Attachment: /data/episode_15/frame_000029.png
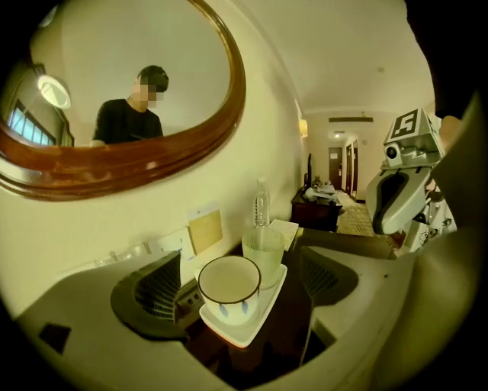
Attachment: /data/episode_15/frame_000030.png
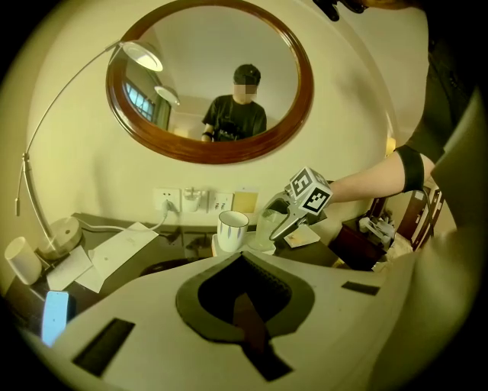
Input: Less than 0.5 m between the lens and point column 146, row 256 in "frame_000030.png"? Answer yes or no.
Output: yes
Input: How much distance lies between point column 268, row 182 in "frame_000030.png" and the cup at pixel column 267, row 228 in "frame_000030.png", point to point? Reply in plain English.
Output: My estimate is 0.220 m.
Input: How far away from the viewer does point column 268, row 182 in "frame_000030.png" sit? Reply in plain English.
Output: 0.469 m or so.
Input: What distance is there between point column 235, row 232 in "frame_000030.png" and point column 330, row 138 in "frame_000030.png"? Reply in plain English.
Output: Around 0.672 m.
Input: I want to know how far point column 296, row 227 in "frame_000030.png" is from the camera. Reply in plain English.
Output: Close to 0.262 m.
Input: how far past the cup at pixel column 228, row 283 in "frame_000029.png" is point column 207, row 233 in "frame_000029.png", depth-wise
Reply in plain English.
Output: Something like 0.173 m.
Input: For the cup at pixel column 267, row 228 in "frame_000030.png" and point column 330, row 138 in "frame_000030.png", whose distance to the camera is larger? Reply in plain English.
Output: I think point column 330, row 138 in "frame_000030.png".
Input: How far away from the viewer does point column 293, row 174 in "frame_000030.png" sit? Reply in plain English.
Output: Approximately 0.495 m.
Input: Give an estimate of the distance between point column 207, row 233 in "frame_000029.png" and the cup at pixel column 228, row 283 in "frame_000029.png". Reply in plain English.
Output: Estimated: 0.188 m.
